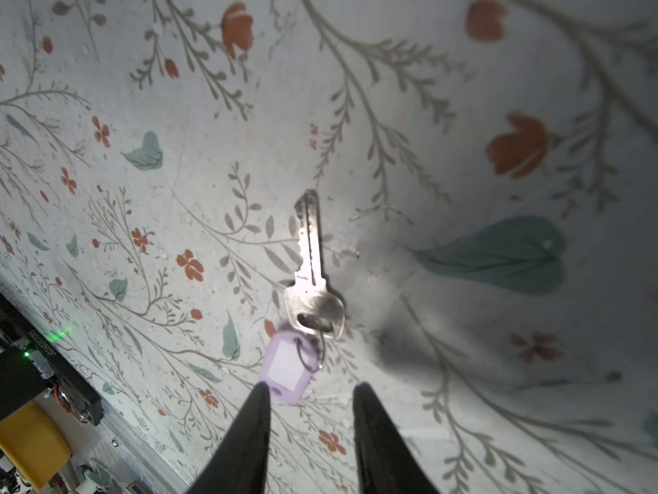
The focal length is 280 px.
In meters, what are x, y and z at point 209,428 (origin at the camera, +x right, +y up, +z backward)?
(-0.087, -0.122, -0.197)

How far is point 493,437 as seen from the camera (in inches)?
3.76

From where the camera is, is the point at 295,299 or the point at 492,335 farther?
the point at 295,299

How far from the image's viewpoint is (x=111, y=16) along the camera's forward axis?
0.297 ft

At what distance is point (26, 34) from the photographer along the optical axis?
0.11 m

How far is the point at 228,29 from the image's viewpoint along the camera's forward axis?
7.6 centimetres

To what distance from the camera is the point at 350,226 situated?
86 mm

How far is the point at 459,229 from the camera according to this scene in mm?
73

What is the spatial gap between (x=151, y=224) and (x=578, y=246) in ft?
0.51

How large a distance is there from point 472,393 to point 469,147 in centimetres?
7.1

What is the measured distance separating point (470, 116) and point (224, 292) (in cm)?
11.2

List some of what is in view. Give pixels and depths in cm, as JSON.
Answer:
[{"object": "key", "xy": [311, 256], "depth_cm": 9.6}]

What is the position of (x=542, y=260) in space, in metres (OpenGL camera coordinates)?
(0.050, -0.003, -0.069)

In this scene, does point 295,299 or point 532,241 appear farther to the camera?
point 295,299

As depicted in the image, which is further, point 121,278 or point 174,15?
point 121,278

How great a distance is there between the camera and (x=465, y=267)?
0.252ft

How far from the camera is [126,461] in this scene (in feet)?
1.16

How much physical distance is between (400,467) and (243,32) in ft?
0.36
